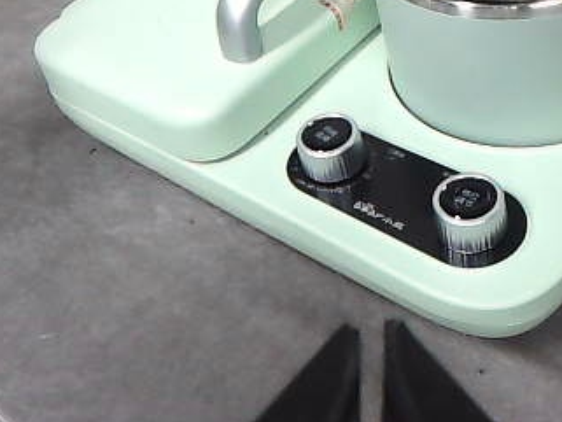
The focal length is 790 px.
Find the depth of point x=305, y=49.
17.3 in.
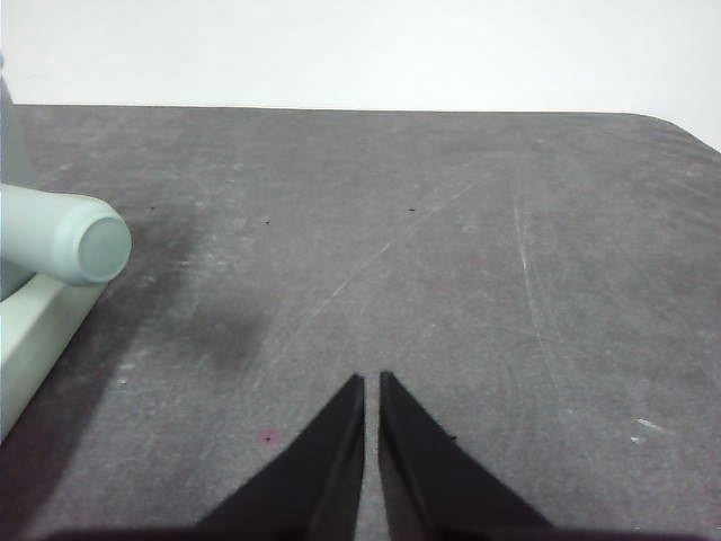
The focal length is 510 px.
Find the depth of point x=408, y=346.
11.9 in.
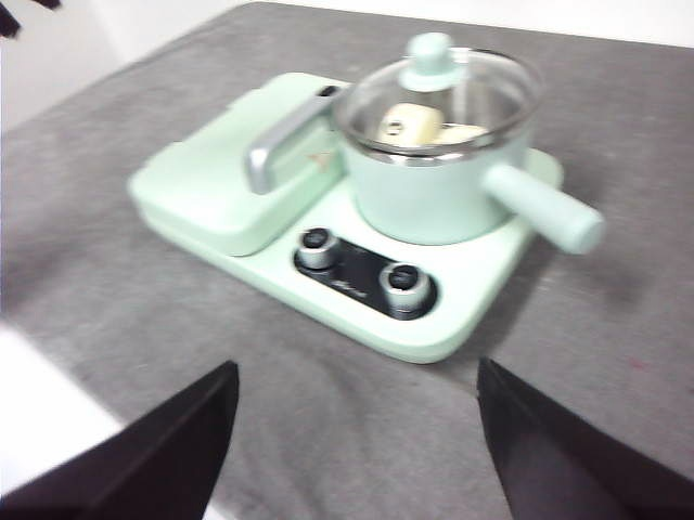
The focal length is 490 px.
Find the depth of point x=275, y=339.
16.8 in.
